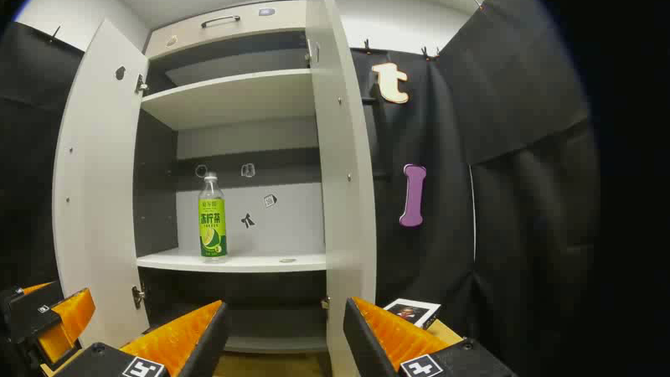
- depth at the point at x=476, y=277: 106.2 cm.
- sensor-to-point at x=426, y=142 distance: 112.8 cm.
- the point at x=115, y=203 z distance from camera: 41.9 cm.
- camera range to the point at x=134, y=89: 46.7 cm.
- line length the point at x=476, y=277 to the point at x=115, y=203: 149.6 cm.
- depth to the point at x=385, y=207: 106.6 cm.
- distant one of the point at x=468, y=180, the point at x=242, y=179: The point at x=468, y=180.
